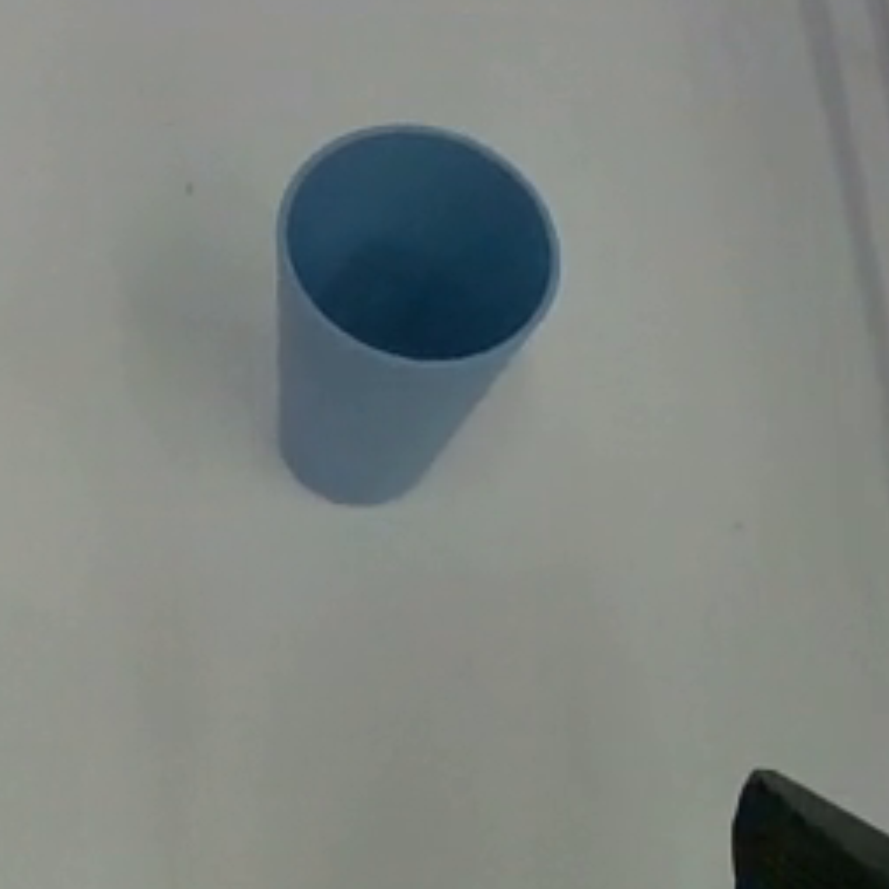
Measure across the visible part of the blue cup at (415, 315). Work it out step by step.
True size ≈ 8.0 cm
Opposite edges: (281, 315), (540, 315)
Size in pixels = 540 − 281 = 259 px
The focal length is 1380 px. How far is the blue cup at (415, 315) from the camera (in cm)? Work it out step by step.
Distance = focal length × true size / size in pixels = 1380 × 8.0 / 259 = 42.6 cm
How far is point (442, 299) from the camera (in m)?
0.48
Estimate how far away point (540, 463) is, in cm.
53.9
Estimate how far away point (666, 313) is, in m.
0.57
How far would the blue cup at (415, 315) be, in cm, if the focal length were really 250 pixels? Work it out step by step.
Distance = focal length × true size / size in pixels = 250 × 8.0 / 259 = 7.7 cm
